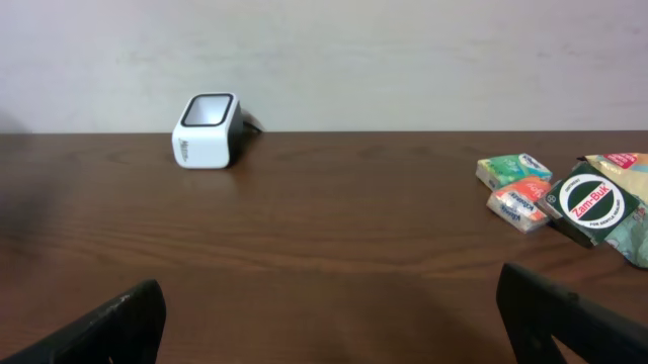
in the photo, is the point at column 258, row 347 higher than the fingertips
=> No.
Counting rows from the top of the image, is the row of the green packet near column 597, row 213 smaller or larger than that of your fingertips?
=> Smaller.
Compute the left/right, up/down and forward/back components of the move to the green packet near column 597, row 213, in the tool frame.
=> 272 mm to the right, 92 mm down and 209 mm forward.
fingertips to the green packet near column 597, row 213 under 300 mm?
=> No.
